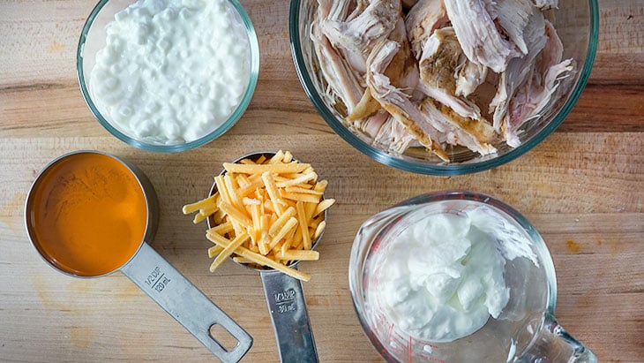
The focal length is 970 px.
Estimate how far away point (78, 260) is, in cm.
53.1
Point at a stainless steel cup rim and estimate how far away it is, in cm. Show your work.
Pixel: (141, 183)
Edges: (25, 211), (157, 202)
Span in pixels = sqrt((157 - 25)^2 + (211 - 202)^2) = 132 px
Real span: about 7.2 cm
Depth = focal length * real span / span in pixels = 970 * 7.2 / 132 = 52.9 cm
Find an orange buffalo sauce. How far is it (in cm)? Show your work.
Pixel: (87, 214)
Edges: (86, 276), (88, 152)
Span in pixels = sqrt((88 - 86)^2 + (276 - 152)^2) = 124 px
Real span: about 6.8 cm
Depth = focal length * real span / span in pixels = 970 * 6.8 / 124 = 53.2 cm
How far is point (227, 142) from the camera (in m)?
0.541
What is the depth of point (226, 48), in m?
0.523
